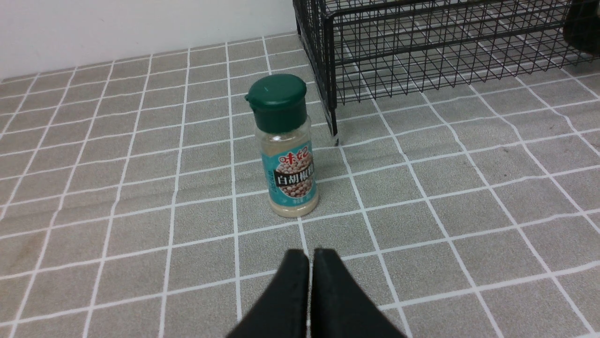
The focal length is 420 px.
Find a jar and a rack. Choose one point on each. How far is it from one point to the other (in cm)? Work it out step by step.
Jar: at (278, 92), depth ≈ 25.6 cm
Rack: at (367, 67), depth ≈ 46.7 cm
Offset across the image ≈ 11.0 cm
Depth offset = 46.7 - 25.6 = 21.1 cm
Distance = sqrt(offset across the image^2 + depth offset^2) = sqrt(11.0^2 + 21.1^2) = 23.8 cm
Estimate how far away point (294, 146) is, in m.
0.273
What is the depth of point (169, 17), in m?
0.515
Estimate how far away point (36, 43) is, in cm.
51.0
